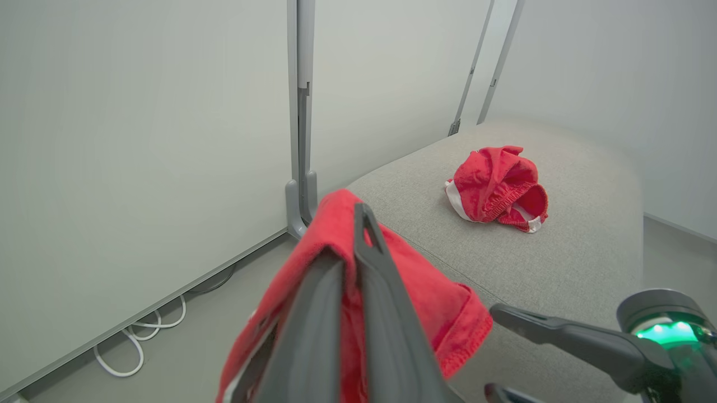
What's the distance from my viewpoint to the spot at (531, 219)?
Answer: That's 18.6 inches.
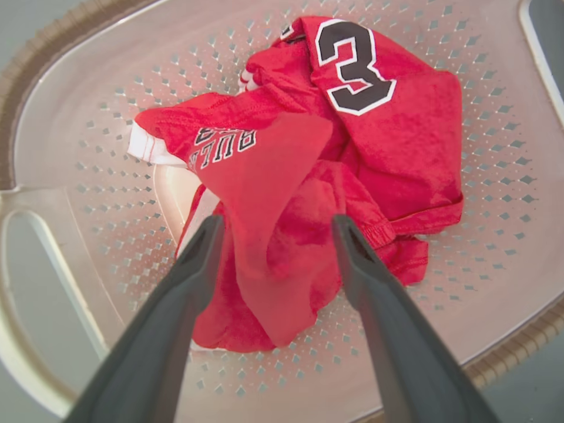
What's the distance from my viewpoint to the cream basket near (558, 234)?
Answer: That's 6.4 inches.
